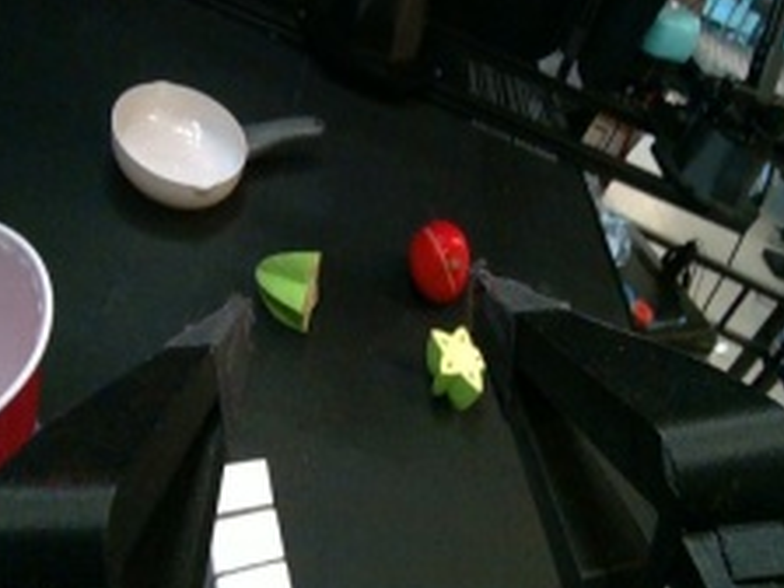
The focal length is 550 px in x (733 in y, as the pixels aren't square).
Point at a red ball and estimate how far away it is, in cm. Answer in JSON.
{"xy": [439, 253], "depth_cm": 48.7}
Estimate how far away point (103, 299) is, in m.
0.40
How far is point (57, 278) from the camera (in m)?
0.40
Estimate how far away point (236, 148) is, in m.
0.54
